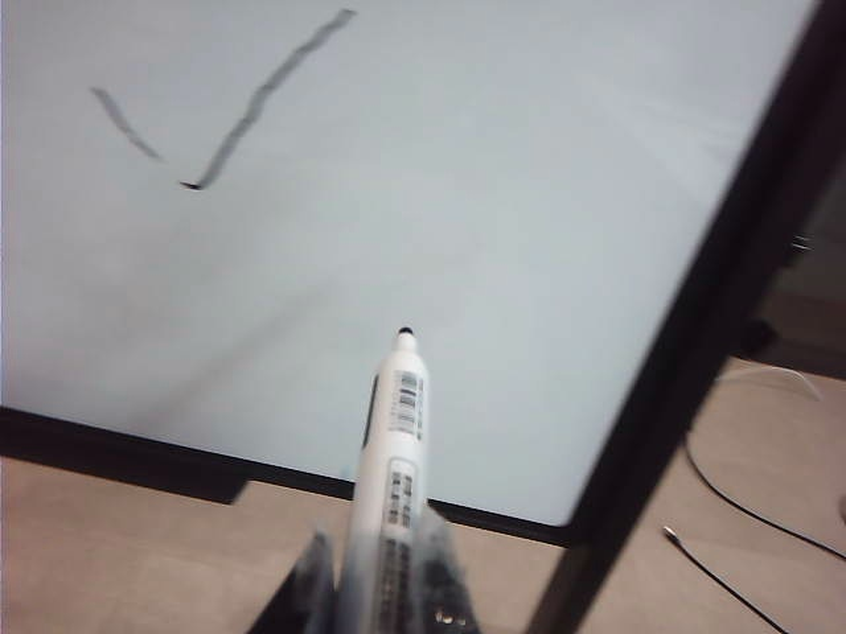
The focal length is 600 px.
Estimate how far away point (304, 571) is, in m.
0.087
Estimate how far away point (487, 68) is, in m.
0.267
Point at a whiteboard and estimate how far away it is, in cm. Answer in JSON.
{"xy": [463, 200], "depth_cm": 29.6}
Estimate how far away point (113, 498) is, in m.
1.115
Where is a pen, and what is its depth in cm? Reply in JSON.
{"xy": [395, 451], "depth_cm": 11.7}
